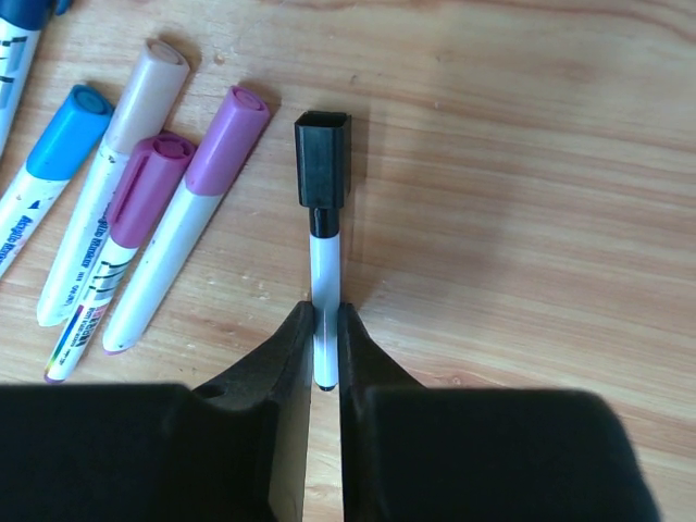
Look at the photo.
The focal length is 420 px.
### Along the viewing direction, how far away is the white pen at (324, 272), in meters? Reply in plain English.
The white pen at (324, 272) is at a depth of 0.132 meters.

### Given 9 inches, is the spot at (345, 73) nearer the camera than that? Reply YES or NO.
YES

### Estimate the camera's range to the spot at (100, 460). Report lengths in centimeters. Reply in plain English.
Along the camera's viewing axis, the spot at (100, 460) is 3.1 centimeters out.

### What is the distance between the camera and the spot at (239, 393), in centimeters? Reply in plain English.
In this image, the depth of the spot at (239, 393) is roughly 7.3 centimeters.

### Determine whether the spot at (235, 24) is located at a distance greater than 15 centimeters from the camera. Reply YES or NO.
NO

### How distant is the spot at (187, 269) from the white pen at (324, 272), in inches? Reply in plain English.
Between the white pen at (324, 272) and the spot at (187, 269), the distance is 2.1 inches.

